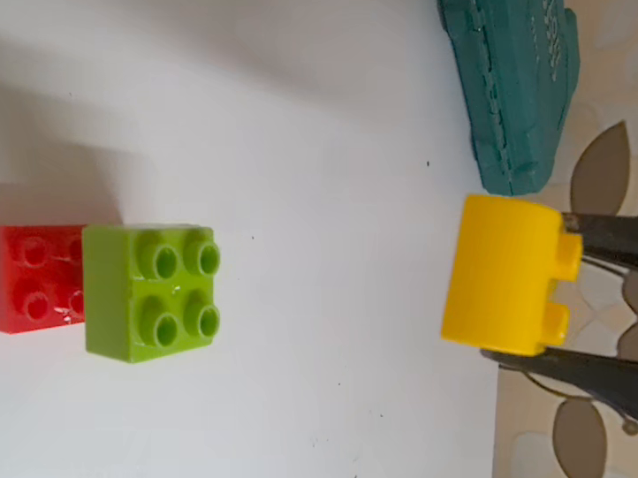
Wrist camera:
### If you number the objects in this photo along a horizontal line so that the green brick at [150, 312] gets a larger number than the small red plastic brick at [26, 256], do you start counting from the right or left?
left

### If a strip of tape covers one side edge of the picture far enough to hide the green brick at [150, 312] but not the small red plastic brick at [26, 256], which edge is it on: right or left?
right

